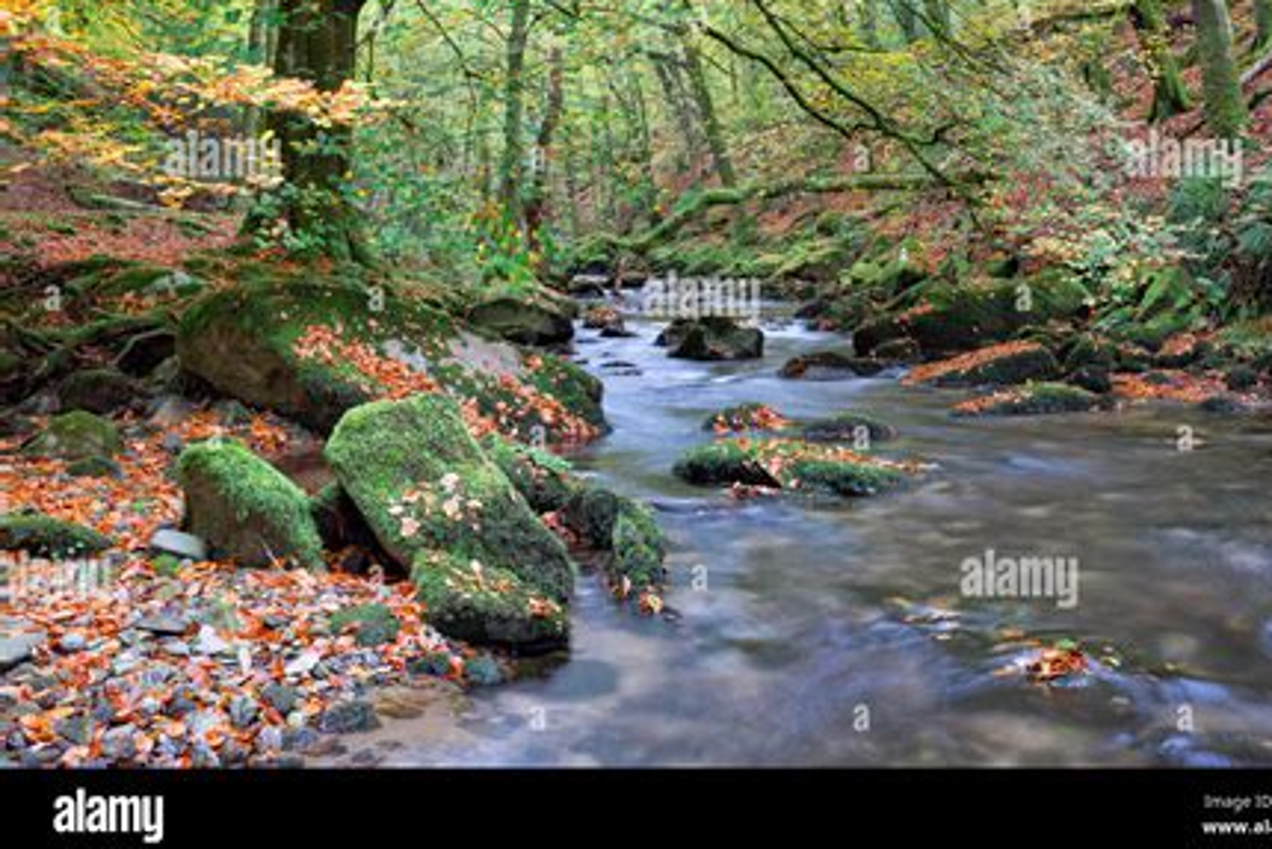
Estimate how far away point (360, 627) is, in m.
5.312
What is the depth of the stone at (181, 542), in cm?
619.7
